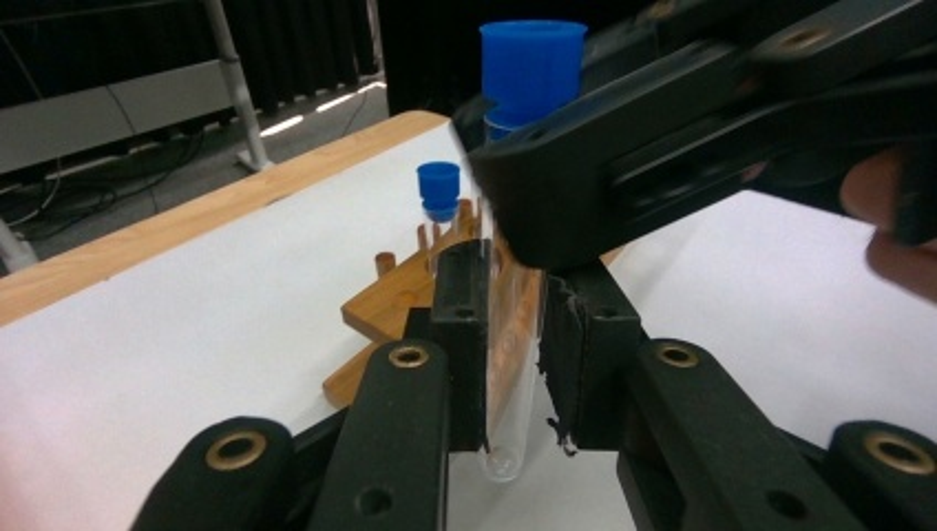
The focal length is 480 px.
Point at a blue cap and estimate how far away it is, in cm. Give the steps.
Position in the image: (438, 173)
Opposite edges: (438, 162), (438, 220)
Size in pixels = 220 - 162 = 58 px
Actual size ≈ 2.2 cm
Depth = focal length * actual size / size in pixels = 480 * 2.2 / 58 = 18.2 cm
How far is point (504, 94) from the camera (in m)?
0.069
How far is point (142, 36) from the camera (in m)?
1.632
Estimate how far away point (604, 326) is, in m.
0.074
